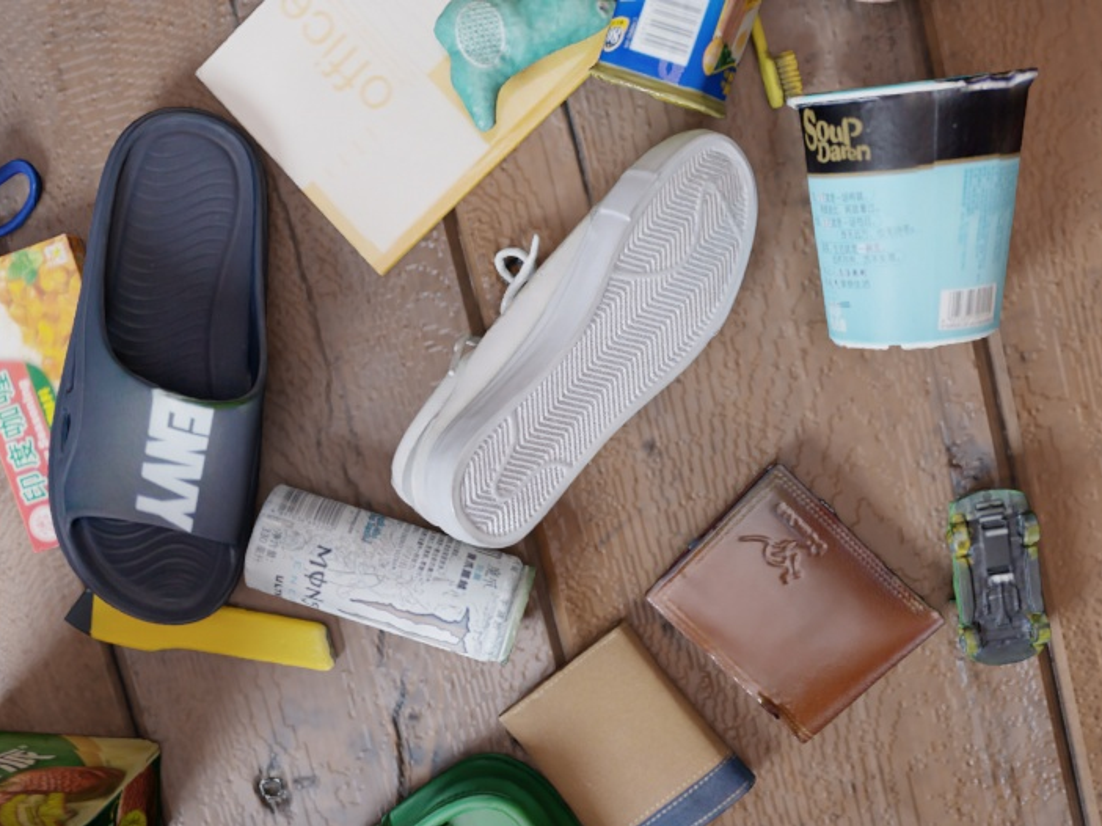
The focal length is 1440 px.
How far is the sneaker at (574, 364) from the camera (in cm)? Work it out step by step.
Edges: (742, 152), (406, 503)
True span across the line of sight ≈ 24.6 cm
Span in the image = √((742 − 406)² + (503 − 152)²) = 486 px
Distance = focal length × true span / span in the image = 1440 × 24.6 / 486 = 72.9 cm
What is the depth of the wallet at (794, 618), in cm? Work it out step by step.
Edges: (707, 529), (870, 687)
True span across the line of sight ≈ 11.9 cm
Span in the image = √((870 − 707)² + (687 − 529)²) = 227 px
Distance = focal length × true span / span in the image = 1440 × 11.9 / 227 = 75.5 cm
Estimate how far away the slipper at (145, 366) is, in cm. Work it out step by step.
Edges: (181, 107), (142, 621)
True span across the line of sight ≈ 25.9 cm
Span in the image = √((181 − 142)² + (621 − 107)²) = 515 px
Distance = focal length × true span / span in the image = 1440 × 25.9 / 515 = 72.4 cm
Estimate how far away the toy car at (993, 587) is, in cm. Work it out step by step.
Edges: (988, 489), (1007, 665)
True span across the line of sight ≈ 9.0 cm
Span in the image = √((1007 − 988)² + (665 − 489)²) = 177 px
Distance = focal length × true span / span in the image = 1440 × 9.0 / 177 = 73.2 cm
